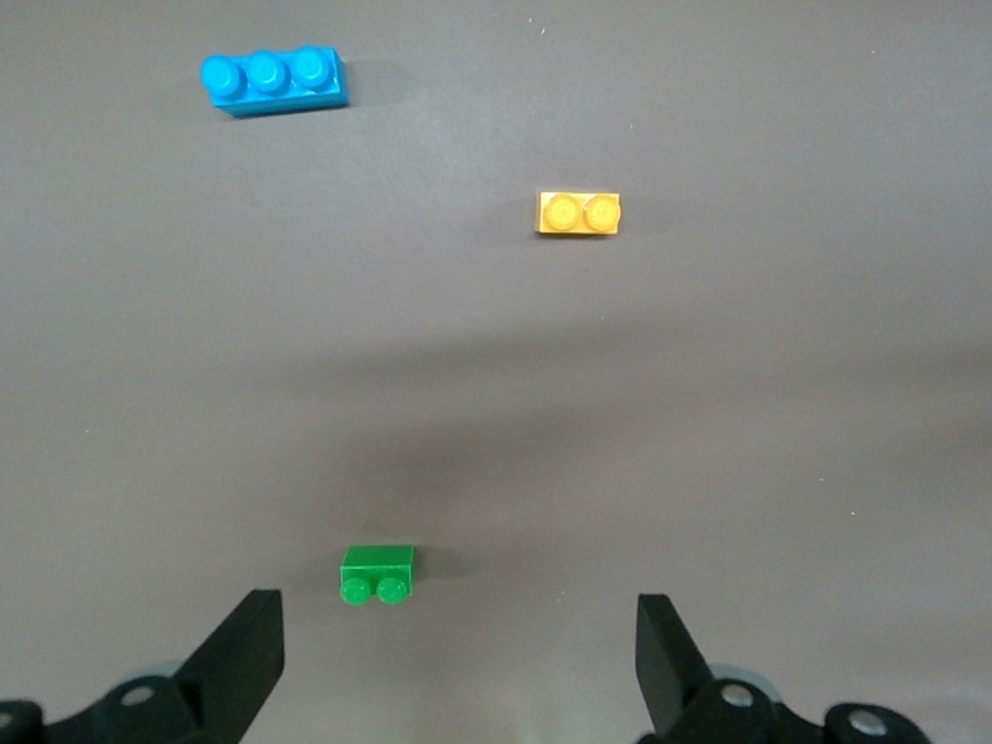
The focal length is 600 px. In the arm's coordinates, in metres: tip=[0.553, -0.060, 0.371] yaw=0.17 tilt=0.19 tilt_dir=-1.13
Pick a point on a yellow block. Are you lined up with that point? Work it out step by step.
Yellow block: pixel (566, 213)
Spot straight below the gripper: (465, 335)
Error right in the image ≈ 0.080 m
Error up in the image ≈ 0.102 m
Image right, in the arm's axes = (cos(yaw), sin(yaw)) = (cos(0.17), sin(0.17)) = (0.986, 0.169)
Image up, in the arm's axes = (-sin(yaw), cos(yaw)) = (-0.169, 0.986)
Move = error right × image right + error up × image up = 0.080 × (0.986, 0.169) + 0.102 × (-0.169, 0.986) = (0.062, 0.114) m
New position = tip + move = (0.553, -0.060) + (0.062, 0.114) = (0.615, 0.054) m
Distance to move = √(0.062² + 0.114²) = 0.130 m
Lined up (within 0.02 m)? 0.130 ≥ 0.02, so no
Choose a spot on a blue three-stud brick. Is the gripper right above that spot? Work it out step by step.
Blue three-stud brick: pixel (259, 84)
Spot straight below the gripper: (465, 335)
Error right in the image ≈ -0.137 m
Error up in the image ≈ 0.193 m
Image right, in the arm's axes = (cos(yaw), sin(yaw)) = (cos(0.17), sin(0.17)) = (0.986, 0.169)
Image up, in the arm's axes = (-sin(yaw), cos(yaw)) = (-0.169, 0.986)
Move = error right × image right + error up × image up = -0.137 × (0.986, 0.169) + 0.193 × (-0.169, 0.986) = (-0.168, 0.167) m
New position = tip + move = (0.553, -0.060) + (-0.168, 0.167) = (0.385, 0.107) m
Distance to move = √((-0.168)² + 0.167²) = 0.237 m
Lined up (within 0.02 m)? 0.237 ≥ 0.02, so no
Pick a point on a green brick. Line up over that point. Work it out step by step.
Green brick: pixel (374, 569)
Spot straight below the gripper: (465, 335)
Error right in the image ≈ -0.090 m
Error up in the image ≈ -0.206 m
Image right, in the arm's axes = (cos(yaw), sin(yaw)) = (cos(0.17), sin(0.17)) = (0.986, 0.169)
Image up, in the arm's axes = (-sin(yaw), cos(yaw)) = (-0.169, 0.986)
Move = error right × image right + error up × image up = -0.090 × (0.986, 0.169) + (-0.206) × (-0.169, 0.986) = (-0.054, -0.218) m
New position = tip + move = (0.553, -0.060) + (-0.054, -0.218) = (0.499, -0.278) m
Distance to move = √((-0.054)² + (-0.218)²) = 0.225 m
Lined up before moving (within 0.02 m)? 0.225 ≥ 0.02, so no
